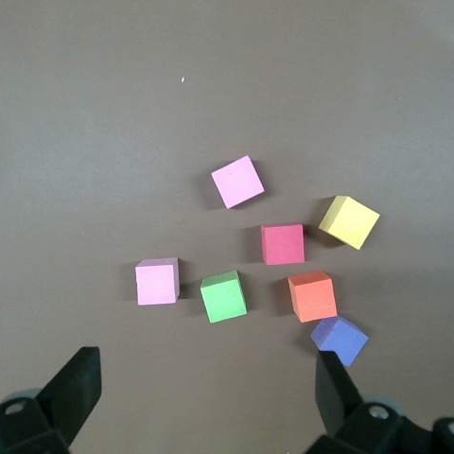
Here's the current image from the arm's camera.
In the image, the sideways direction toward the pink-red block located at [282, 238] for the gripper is right.
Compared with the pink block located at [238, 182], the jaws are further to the left in the image.
